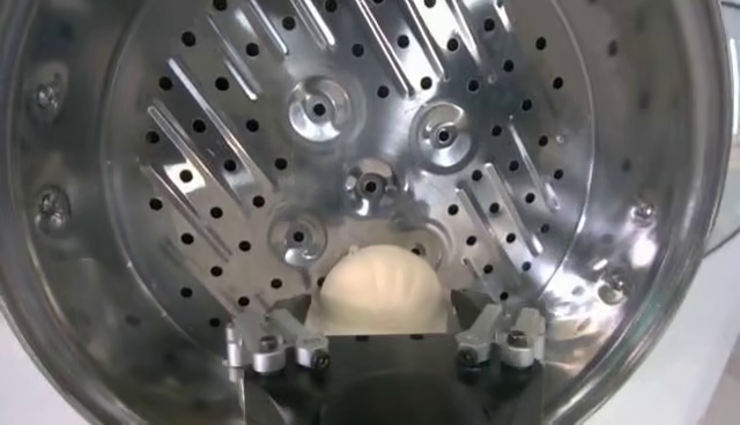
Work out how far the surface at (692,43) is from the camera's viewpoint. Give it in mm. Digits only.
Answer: 168
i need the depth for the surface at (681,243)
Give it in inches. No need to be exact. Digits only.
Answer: 7
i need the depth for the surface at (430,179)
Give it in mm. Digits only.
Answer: 230
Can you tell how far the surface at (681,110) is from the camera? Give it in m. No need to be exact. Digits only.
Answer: 0.17
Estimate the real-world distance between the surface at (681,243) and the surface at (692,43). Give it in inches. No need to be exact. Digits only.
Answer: 4
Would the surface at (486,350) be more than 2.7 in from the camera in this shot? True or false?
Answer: True.
